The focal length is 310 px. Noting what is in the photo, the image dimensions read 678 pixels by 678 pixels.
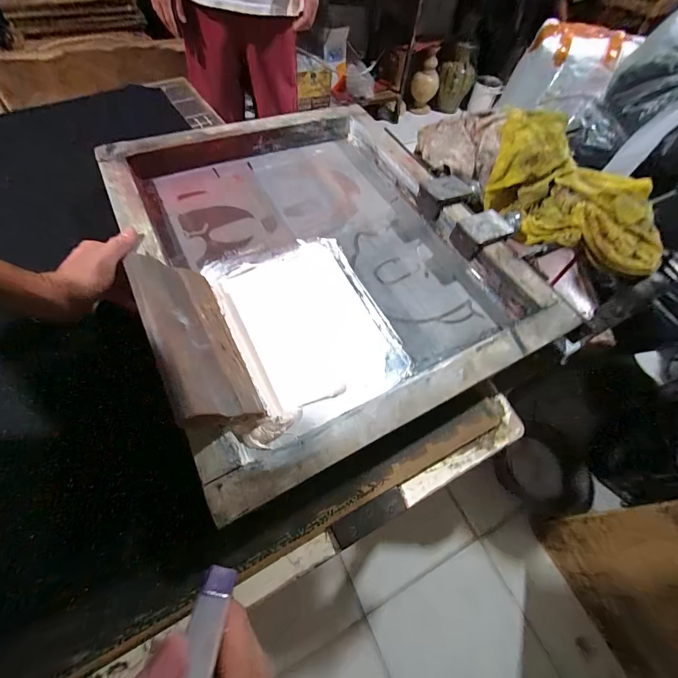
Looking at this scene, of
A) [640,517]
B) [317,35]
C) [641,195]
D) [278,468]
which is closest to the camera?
[278,468]

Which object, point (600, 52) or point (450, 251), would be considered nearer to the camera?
point (450, 251)

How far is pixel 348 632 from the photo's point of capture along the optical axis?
80.6 cm

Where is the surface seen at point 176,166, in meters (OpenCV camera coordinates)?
(-0.278, -0.295, 0.534)

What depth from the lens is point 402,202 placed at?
55.6 cm

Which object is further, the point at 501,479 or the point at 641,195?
the point at 501,479

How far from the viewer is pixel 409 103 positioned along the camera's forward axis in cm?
221.8

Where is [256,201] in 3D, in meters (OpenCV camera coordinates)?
(-0.139, -0.231, 0.523)

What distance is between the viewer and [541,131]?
1.616ft

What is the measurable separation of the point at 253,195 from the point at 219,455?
43.0 centimetres

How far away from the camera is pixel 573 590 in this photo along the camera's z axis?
82.4 centimetres

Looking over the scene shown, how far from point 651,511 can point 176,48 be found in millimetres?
2057

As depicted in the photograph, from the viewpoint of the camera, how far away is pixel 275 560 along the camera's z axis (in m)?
0.289

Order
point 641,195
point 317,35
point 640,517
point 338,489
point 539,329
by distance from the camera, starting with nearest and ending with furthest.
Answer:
point 338,489 < point 539,329 < point 641,195 < point 640,517 < point 317,35

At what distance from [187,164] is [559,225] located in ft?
2.027

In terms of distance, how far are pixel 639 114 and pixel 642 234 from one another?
50.0cm

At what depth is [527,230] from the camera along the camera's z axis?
0.519m

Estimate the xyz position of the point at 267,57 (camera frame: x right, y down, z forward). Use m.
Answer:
(-0.270, -1.061, 1.177)

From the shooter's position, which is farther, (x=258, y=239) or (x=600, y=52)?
(x=600, y=52)

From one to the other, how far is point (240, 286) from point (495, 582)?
1042 mm

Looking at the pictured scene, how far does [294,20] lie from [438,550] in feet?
5.791

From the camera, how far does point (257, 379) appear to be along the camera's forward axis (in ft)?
1.142

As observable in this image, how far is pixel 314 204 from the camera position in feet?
1.768
